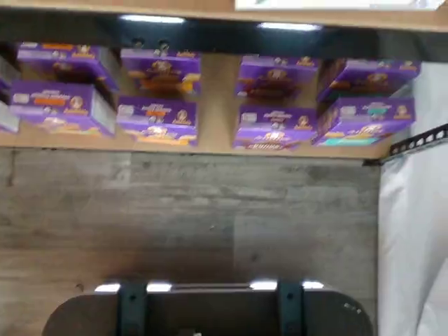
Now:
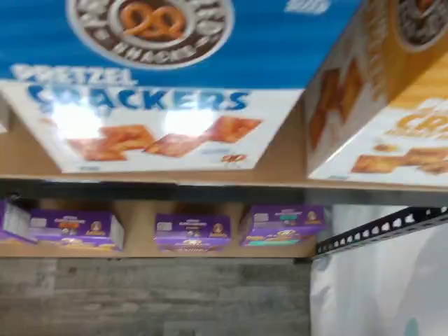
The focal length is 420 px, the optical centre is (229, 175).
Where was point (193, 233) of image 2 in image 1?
[278, 125]
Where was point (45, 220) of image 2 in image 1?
[132, 107]
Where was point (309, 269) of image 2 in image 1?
[379, 171]
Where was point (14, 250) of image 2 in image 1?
[92, 142]
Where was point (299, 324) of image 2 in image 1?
[366, 223]
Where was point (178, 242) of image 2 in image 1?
[260, 135]
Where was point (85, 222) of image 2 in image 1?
[170, 111]
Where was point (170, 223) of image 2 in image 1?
[255, 114]
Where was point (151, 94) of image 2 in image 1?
out of view
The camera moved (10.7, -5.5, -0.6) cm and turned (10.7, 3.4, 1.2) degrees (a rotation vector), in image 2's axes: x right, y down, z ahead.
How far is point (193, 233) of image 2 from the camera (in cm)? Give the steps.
Match in image 1: (278, 125)
Lens distortion: small
Without the rotation = (278, 125) rotated by (-10.7, -3.4, -1.2) degrees = (252, 203)
Parallax in x = 252 - 193 = 59 px
Pixels from centre = 252 - 229 = 23 px
Depth = (focal length × move right - pixels from centre × move ahead) / parallax = (420 × 10.7 - 23 × (-0.6)) / 59 = (4494 - (-13.8)) / 59 = 4507.8 / 59 = 76.4 cm
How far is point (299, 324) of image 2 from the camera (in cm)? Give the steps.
Match in image 1: (366, 223)
Lens distortion: small
Without the rotation = (366, 223) rotated by (-10.7, -3.4, -1.2) degrees = (345, 301)
Parallax in x = 345 - 299 = 46 px
Pixels from centre = 345 - 229 = 116 px
Depth = (focal length × move right - pixels from centre × move ahead) / parallax = (420 × 10.7 - 116 × (-0.6)) / 46 = (4494 - (-69.6)) / 46 = 4563.6 / 46 = 99.2 cm
